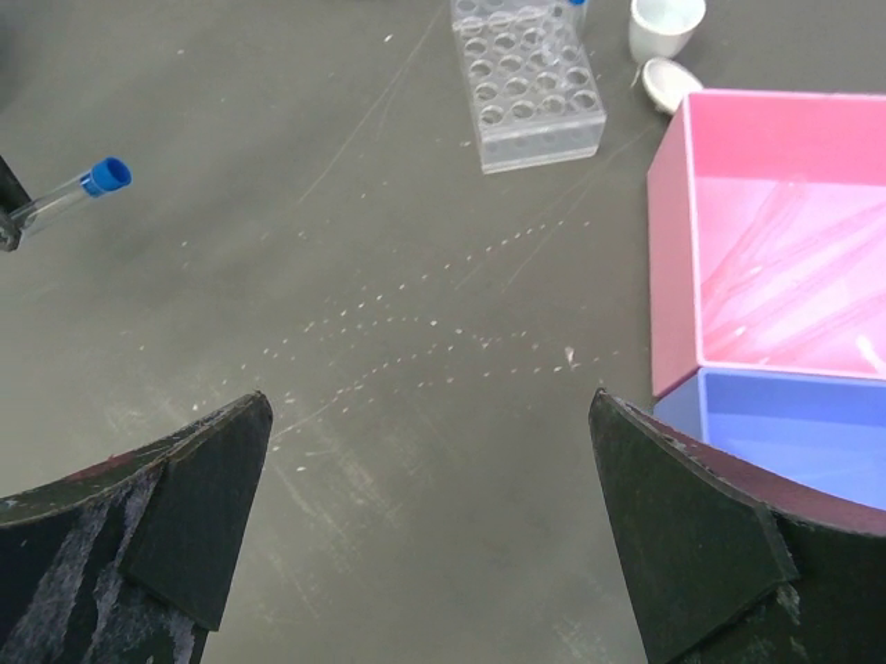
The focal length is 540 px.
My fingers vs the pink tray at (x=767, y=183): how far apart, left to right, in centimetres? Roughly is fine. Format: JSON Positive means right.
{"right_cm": 21}
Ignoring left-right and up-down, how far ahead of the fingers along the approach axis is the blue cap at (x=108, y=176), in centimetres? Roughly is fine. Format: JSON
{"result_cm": 12}
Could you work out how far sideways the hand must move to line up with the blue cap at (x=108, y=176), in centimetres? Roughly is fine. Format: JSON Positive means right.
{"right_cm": -14}
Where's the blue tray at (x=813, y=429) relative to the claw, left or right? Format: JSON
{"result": "right"}
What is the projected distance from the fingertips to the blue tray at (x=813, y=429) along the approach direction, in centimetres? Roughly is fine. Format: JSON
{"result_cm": 6}
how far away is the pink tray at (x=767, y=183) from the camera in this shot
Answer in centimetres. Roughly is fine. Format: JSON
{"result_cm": 33}
